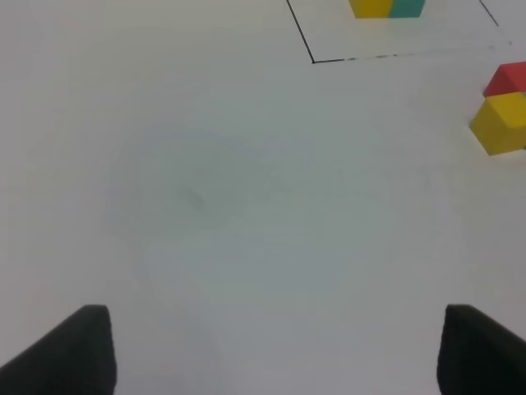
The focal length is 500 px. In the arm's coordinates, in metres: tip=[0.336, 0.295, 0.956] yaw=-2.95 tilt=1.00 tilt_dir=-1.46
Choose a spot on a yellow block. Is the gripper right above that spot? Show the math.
Yellow block: at (499, 123)
Spot straight below the gripper: below the image
Offset right in the image ≈ 0.224 m
Offset up in the image ≈ 0.256 m
Image right, in the arm's axes = (cos(yaw), sin(yaw)) = (cos(-2.95), sin(-2.95)) = (-0.982, -0.190)
Image up, in the arm's axes = (-sin(yaw), cos(yaw)) = (0.190, -0.982)
Move = offset right · image right + offset up · image up = 0.224 · (-0.982, -0.190) + 0.256 · (0.190, -0.982) = (-0.171, -0.294) m
Goal = tip + move = (0.336, 0.295) + (-0.171, -0.294) = (0.165, 0.001) m
Length of the move = √((-0.171)² + (-0.294)²) = 0.340 m
Lined up (within 0.02 m)? 0.340 ≥ 0.02, so no
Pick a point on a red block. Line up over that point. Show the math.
Red block: at (508, 80)
Spot straight below the gripper: below the image
Offset right in the image ≈ 0.244 m
Offset up in the image ≈ 0.307 m
Image right, in the arm's axes = (cos(yaw), sin(yaw)) = (cos(-2.95), sin(-2.95)) = (-0.982, -0.190)
Image up, in the arm's axes = (-sin(yaw), cos(yaw)) = (0.190, -0.982)
Move = offset right · image right + offset up · image up = 0.244 · (-0.982, -0.190) + 0.307 · (0.190, -0.982) = (-0.181, -0.348) m
Goal = tip + move = (0.336, 0.295) + (-0.181, -0.348) = (0.155, -0.053) m
Length of the move = √((-0.181)² + (-0.348)²) = 0.392 m
Lined up before the move (within 0.02 m)? 0.392 ≥ 0.02, so no
